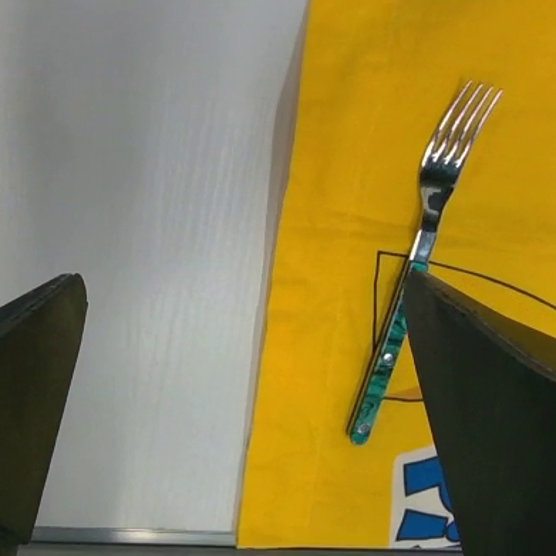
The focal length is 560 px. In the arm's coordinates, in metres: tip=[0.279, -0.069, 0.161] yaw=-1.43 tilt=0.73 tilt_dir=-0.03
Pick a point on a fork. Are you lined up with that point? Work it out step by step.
Fork: at (457, 130)
Going straight down, the gripper lands at: (204, 208)
Gap right in the picture: about 0.137 m
Gap up in the picture: about 0.041 m
Picture right, in the arm's axes = (cos(yaw), sin(yaw)) = (cos(-1.43), sin(-1.43)) = (0.140, -0.990)
Picture up, in the arm's axes = (-sin(yaw), cos(yaw)) = (0.990, 0.140)
Move = gap right * picture right + gap up * picture up = 0.137 * (0.140, -0.990) + 0.041 * (0.990, 0.140) = (0.060, -0.130) m
Goal = tip + move = (0.279, -0.069) + (0.060, -0.130) = (0.339, -0.199) m
Distance to move = sqrt(0.060^2 + (-0.130)^2) = 0.143 m
Lined up (within 0.02 m)? 0.143 >= 0.02, so no
